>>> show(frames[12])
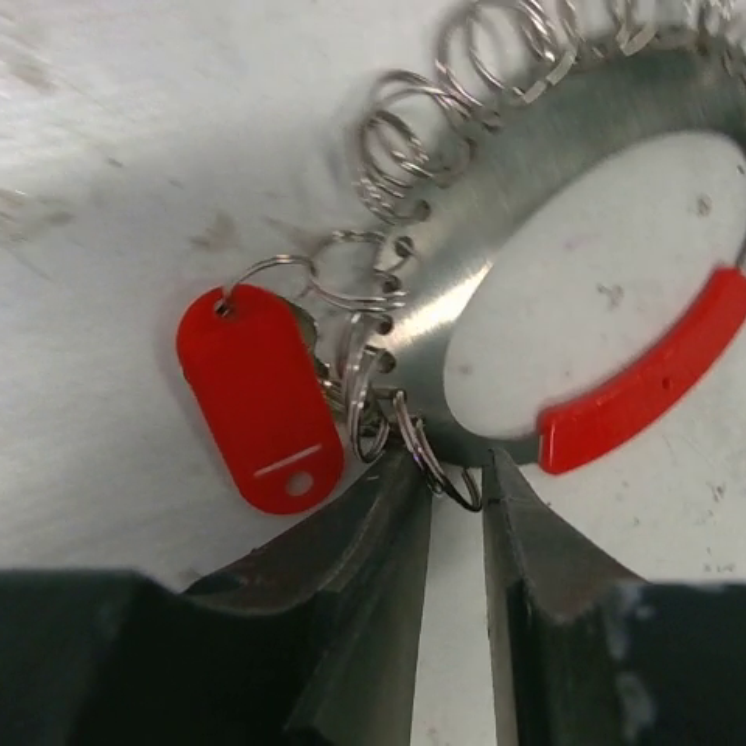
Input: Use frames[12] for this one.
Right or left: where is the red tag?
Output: Left
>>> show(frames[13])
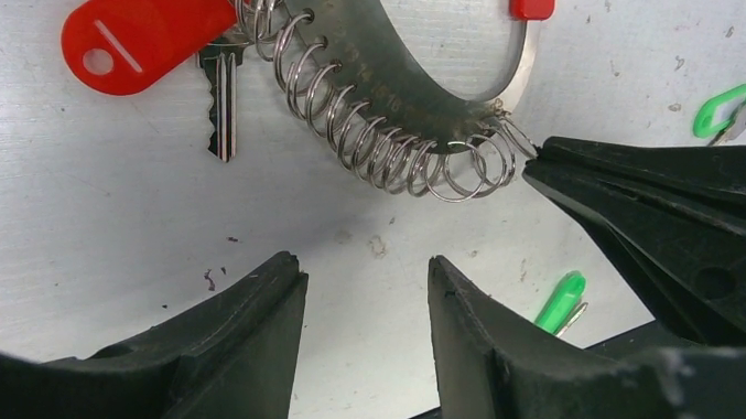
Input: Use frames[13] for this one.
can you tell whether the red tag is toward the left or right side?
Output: Left
